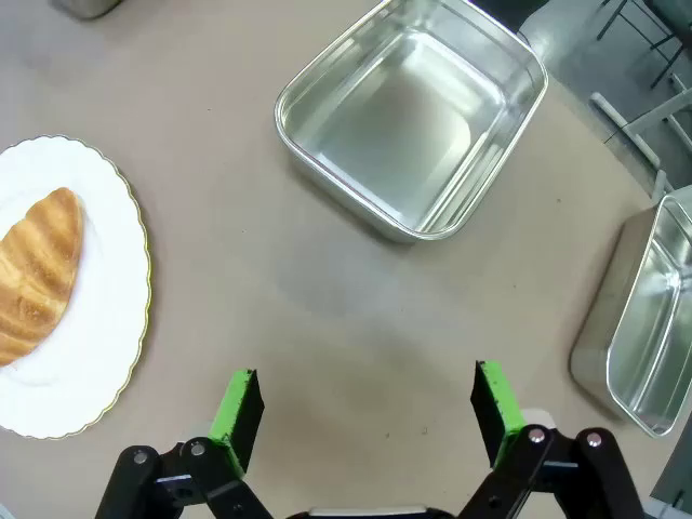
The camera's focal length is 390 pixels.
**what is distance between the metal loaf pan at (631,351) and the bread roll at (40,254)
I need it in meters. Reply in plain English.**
The metal loaf pan at (631,351) and the bread roll at (40,254) are 0.469 m apart.

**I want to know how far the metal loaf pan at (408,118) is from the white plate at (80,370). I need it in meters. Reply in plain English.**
Taking depth into account, the metal loaf pan at (408,118) and the white plate at (80,370) are 0.292 m apart.

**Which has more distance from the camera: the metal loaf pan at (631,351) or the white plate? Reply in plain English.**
Between the white plate and the metal loaf pan at (631,351), the more distant from the lens is the metal loaf pan.

